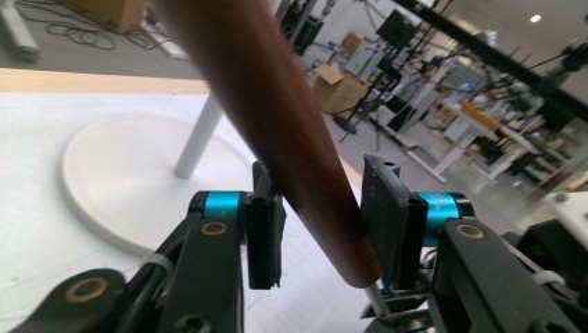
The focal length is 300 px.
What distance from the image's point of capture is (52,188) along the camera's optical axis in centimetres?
24.6

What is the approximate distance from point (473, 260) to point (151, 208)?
0.264 metres

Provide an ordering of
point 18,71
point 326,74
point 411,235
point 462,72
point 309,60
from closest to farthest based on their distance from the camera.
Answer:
1. point 411,235
2. point 18,71
3. point 326,74
4. point 462,72
5. point 309,60

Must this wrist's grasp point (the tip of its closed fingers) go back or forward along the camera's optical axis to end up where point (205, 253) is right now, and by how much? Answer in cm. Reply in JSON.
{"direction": "back", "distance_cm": 5.1}

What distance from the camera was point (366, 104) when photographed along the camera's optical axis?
3.221m

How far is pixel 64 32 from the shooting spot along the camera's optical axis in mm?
1611

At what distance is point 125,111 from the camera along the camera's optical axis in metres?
0.368

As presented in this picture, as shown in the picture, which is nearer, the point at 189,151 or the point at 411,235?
the point at 411,235

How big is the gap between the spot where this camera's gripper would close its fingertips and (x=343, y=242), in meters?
0.024

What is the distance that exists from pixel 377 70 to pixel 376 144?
123.4 centimetres

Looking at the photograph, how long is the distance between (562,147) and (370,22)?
12.387 ft

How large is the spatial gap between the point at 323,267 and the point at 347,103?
2767mm

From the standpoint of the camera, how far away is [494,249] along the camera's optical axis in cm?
6.4

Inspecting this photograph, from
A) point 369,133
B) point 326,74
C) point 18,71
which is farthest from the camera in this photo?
point 369,133

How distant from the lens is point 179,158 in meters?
0.312

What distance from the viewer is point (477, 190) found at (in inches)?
148.00

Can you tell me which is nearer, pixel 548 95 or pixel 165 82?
pixel 165 82

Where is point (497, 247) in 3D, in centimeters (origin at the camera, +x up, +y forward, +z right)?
(-1.7, 6.4, 4.4)

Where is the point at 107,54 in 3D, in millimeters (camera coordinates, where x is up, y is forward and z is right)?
(622, 1663, -1040)

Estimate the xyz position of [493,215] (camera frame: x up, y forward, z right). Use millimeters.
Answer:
(-543, 3297, 2194)

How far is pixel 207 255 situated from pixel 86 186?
0.798ft

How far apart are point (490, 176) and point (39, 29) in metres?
5.654

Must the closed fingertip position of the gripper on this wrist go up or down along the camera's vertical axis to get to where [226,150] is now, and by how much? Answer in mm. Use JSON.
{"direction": "up", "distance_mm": 29}

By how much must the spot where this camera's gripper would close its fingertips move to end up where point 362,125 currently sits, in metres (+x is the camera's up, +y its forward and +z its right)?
(0.447, 3.121, 0.726)

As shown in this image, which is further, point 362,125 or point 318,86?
point 362,125

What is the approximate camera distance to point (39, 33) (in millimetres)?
1482

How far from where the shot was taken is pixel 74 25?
1709 millimetres
